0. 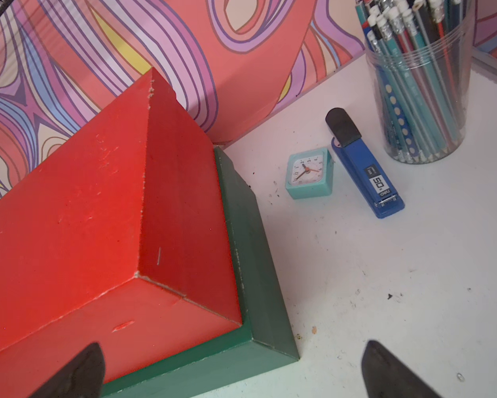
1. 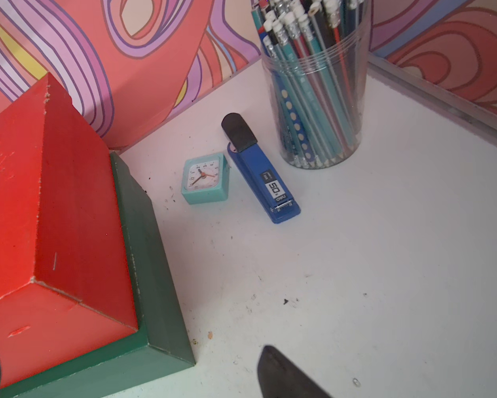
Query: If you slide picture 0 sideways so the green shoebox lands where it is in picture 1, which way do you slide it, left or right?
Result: Left.
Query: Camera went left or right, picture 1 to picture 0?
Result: Left.
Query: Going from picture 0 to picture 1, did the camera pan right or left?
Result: Right.
